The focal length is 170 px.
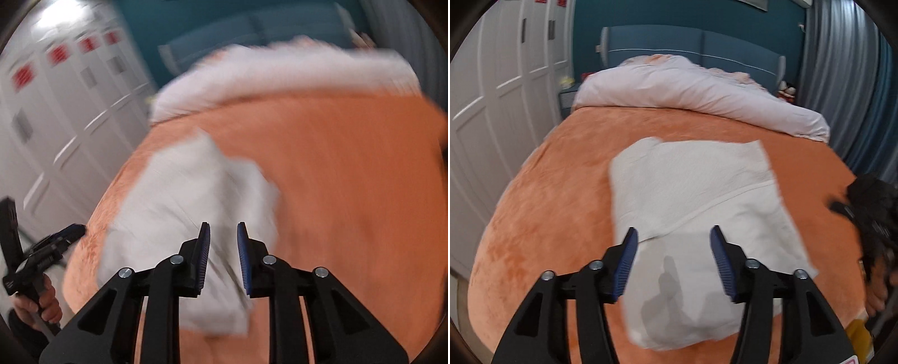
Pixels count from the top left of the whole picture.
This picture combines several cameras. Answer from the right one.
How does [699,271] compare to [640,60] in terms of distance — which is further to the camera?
[640,60]

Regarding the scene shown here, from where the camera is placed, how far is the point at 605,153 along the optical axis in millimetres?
502

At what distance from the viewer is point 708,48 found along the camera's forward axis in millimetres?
1215

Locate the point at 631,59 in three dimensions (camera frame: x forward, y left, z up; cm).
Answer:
(118.5, 37.6, 114.3)

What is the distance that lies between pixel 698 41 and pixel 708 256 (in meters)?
1.755

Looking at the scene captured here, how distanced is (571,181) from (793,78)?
2.473 meters

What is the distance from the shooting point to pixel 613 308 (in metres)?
0.215

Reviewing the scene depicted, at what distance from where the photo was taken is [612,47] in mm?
1131

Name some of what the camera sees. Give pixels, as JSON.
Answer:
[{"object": "white cloth", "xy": [691, 224]}]

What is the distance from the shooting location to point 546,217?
0.310m

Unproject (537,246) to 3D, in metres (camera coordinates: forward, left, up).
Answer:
(0.256, 0.277, -0.118)

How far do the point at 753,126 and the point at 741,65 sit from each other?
1.043 meters

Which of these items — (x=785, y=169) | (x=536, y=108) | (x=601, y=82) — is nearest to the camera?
(x=785, y=169)

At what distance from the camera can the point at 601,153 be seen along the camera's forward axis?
0.498 metres

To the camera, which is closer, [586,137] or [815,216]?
[815,216]

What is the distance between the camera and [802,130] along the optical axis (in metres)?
0.824

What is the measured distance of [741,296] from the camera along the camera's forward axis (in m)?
0.062

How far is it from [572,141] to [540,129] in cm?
102.2
